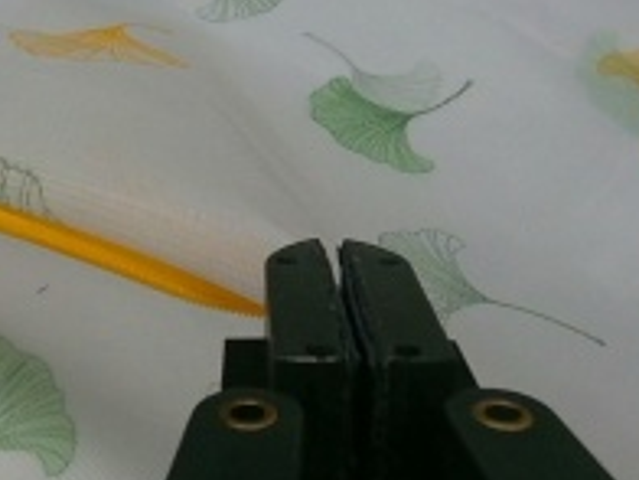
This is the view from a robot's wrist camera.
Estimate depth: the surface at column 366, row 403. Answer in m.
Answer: 0.084
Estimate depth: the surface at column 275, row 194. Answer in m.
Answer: 0.217
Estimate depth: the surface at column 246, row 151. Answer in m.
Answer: 0.228
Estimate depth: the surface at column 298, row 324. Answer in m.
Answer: 0.087
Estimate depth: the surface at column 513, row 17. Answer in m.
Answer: 0.286
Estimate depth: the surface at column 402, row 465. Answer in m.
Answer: 0.080
